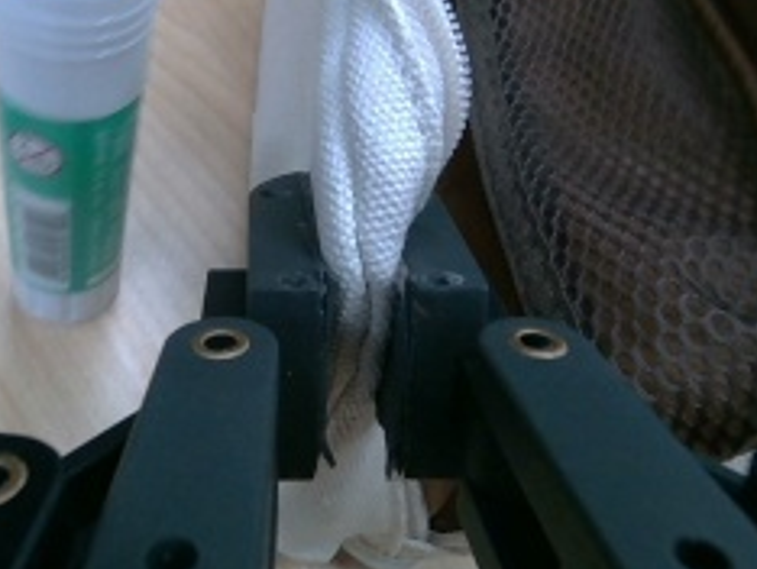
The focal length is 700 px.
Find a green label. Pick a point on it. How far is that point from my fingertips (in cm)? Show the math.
Where the fingertips would meet: pixel (334, 244), depth ≈ 11.2 cm
Green label: pixel (66, 160), depth ≈ 11.7 cm
Forward = object depth − fingertip depth = 11.7 − 11.2 = 0.5 cm
Right of the fingertips ≈ -4.4 cm
Down from the fingertips ≈ -1.4 cm
Total distance = √(forward² + right² + down²) = √(0.5² + (-4.4)² + (-1.4)²) = 4.6 cm
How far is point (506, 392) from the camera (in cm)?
6.4
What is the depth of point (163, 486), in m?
0.054
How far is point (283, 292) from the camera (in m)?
0.076
